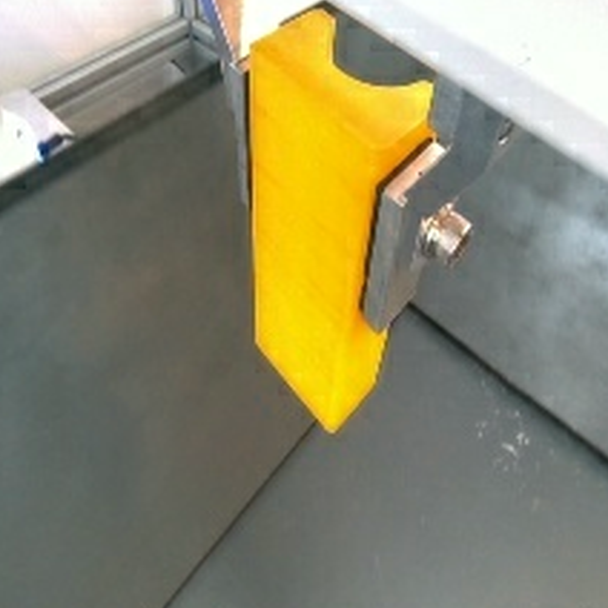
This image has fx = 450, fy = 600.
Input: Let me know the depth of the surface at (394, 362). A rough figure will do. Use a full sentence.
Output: The camera's distance to the surface at (394, 362) comes out to 41 centimetres.
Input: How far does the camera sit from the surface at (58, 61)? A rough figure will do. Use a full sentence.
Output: The camera is separated from the surface at (58, 61) by 69 centimetres.
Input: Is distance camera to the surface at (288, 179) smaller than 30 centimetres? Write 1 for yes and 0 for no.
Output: 1
